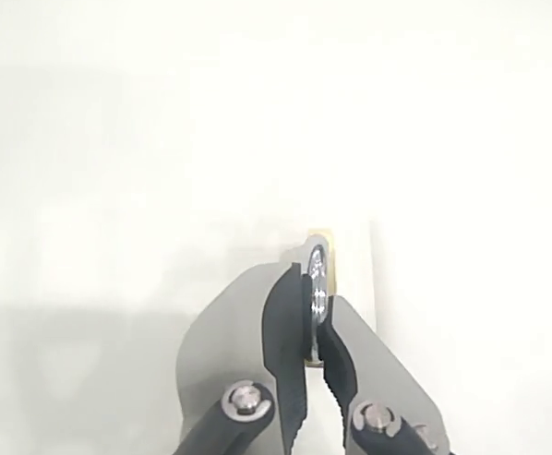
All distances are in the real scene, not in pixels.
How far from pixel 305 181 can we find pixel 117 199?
0.071 meters

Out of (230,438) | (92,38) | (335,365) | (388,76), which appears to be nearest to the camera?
(230,438)

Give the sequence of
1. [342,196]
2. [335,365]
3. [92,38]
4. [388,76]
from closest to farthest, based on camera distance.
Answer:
1. [335,365]
2. [92,38]
3. [342,196]
4. [388,76]

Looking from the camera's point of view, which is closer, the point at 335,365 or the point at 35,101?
the point at 335,365

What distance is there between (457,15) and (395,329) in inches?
6.36

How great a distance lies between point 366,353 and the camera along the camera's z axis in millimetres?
106

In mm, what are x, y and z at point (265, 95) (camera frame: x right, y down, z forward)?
(-4, -51, 186)

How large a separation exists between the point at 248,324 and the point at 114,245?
75 mm

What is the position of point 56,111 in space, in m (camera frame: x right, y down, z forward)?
(-0.072, -0.037, 0.159)

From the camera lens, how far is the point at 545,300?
21.6cm

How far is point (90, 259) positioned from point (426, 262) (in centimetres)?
13.6

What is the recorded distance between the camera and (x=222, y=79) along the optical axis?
181 mm

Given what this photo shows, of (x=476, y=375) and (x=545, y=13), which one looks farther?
(x=545, y=13)

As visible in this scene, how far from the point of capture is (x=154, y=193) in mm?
164

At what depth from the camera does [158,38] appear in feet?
0.579

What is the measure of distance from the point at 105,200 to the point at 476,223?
163 mm

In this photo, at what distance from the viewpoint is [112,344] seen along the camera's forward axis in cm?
14.8

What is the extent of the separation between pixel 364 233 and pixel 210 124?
0.074 metres

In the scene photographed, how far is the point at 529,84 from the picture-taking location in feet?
0.791

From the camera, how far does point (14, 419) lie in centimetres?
13.4

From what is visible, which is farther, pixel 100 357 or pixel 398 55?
pixel 398 55

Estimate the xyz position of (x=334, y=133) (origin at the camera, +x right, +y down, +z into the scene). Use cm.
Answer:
(2.5, -3.9, 19.3)

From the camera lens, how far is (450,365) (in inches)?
7.47
